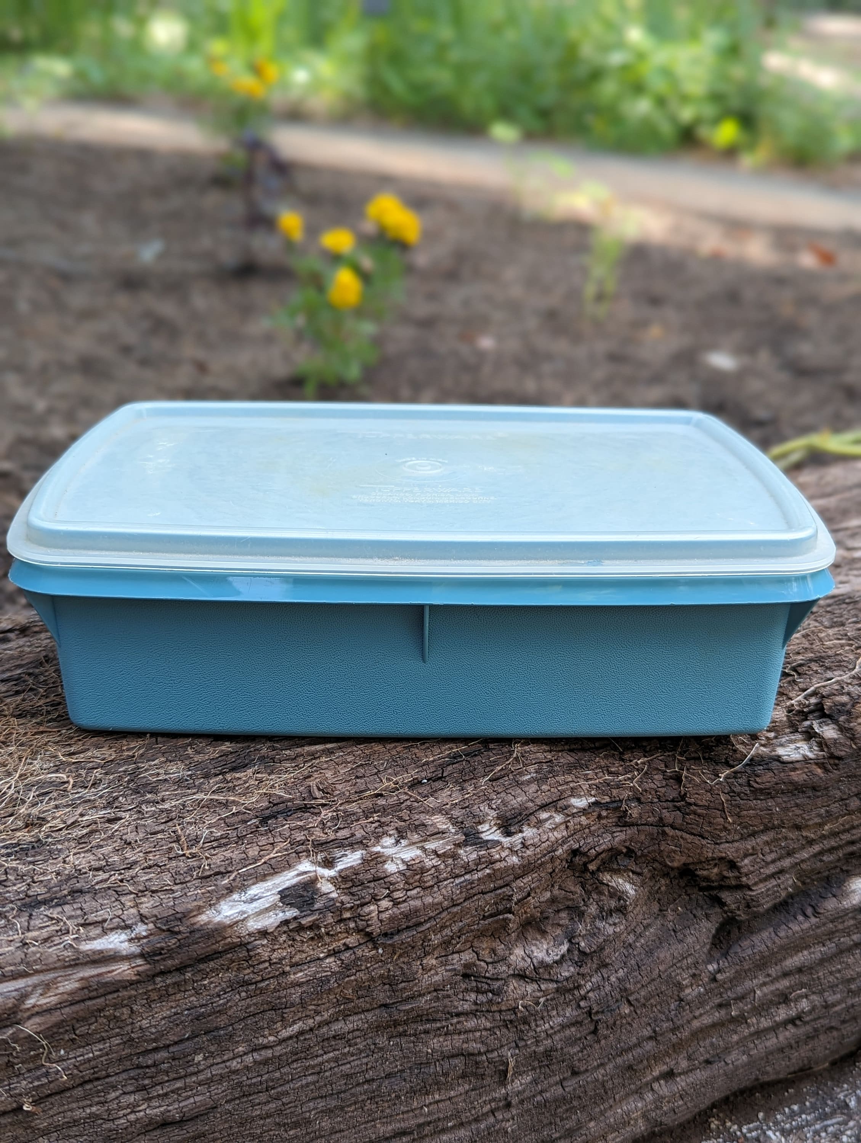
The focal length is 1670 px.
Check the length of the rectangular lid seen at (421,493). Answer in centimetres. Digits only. 25.5
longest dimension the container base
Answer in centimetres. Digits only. 22.7
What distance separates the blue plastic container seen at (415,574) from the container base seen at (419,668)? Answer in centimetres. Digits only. 3.7
